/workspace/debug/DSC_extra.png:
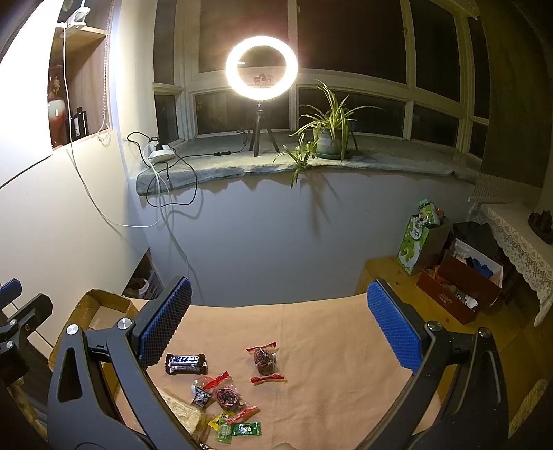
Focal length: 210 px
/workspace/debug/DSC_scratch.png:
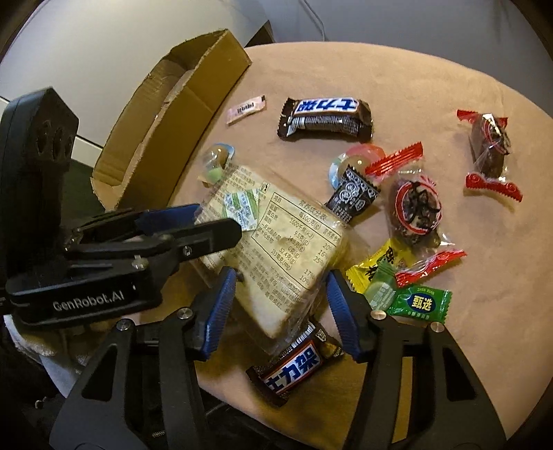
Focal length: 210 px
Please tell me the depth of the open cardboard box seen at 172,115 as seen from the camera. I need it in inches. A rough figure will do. 7
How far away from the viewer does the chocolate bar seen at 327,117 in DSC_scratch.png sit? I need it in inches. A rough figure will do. 6
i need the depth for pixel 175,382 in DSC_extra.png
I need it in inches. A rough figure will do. 10
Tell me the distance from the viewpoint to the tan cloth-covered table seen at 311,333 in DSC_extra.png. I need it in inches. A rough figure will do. 15
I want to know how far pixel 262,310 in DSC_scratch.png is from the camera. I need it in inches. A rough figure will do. 5
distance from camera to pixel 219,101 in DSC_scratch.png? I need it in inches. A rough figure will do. 9
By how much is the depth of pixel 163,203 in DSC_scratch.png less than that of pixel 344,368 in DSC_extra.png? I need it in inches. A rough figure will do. 3
